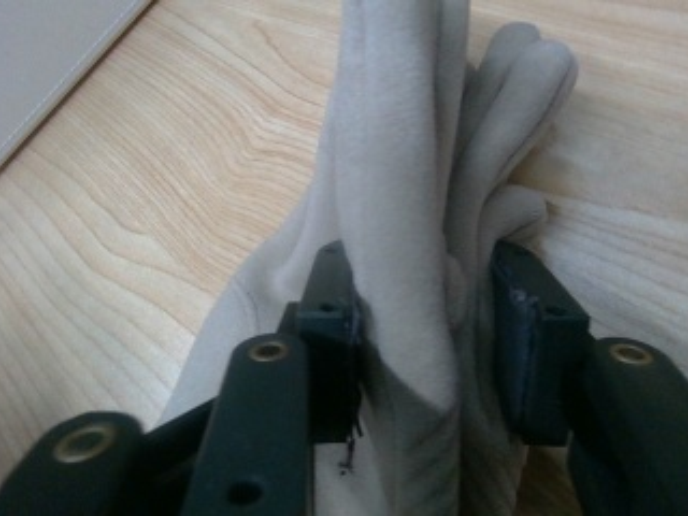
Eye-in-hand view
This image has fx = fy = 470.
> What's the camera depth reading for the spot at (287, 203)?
about 15.3 cm
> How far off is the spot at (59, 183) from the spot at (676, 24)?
about 23.2 cm
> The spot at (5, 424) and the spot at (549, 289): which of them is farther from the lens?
the spot at (5, 424)
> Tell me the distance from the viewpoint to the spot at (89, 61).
about 23.0 cm
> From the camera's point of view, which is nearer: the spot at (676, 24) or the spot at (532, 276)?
the spot at (532, 276)
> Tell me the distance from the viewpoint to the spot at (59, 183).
about 20.7 cm
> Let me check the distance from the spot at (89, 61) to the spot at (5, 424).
about 16.4 cm
